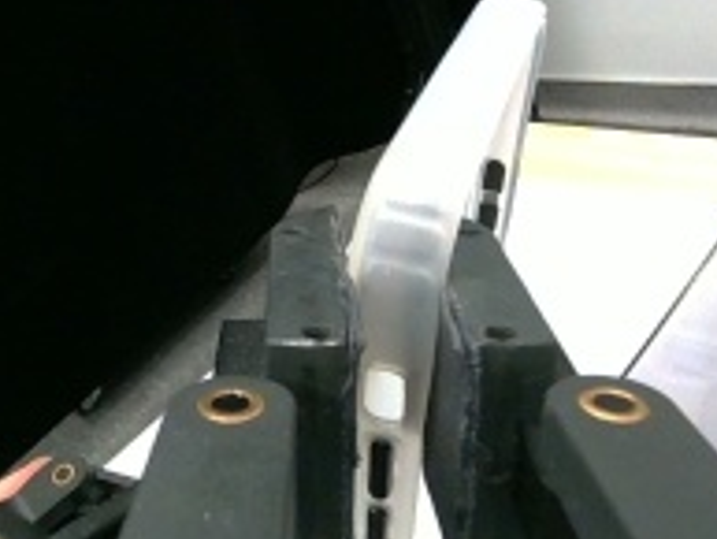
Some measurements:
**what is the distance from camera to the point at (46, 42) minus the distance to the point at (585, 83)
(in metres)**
-0.60 metres

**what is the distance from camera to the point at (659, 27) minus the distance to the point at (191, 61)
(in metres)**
0.24 metres

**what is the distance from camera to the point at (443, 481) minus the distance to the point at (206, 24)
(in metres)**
-1.22 metres

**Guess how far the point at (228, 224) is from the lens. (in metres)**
1.45 metres

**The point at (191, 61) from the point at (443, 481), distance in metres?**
1.31 metres

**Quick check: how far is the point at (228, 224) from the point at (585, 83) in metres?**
0.83 metres

